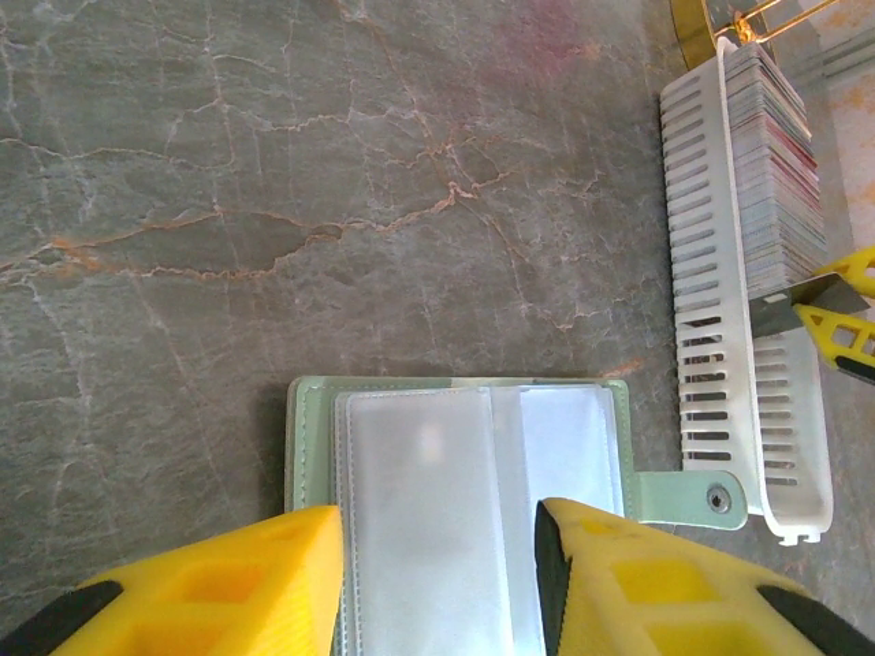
Operator: If the white tray seen at <710, 274> were nudged away from the picture's centre line, which way would it travel, right or left?
Robot: right
Operator: Want the white tray seen at <710, 274> closer to the image centre? Push it from which side, right or left?
Robot: right
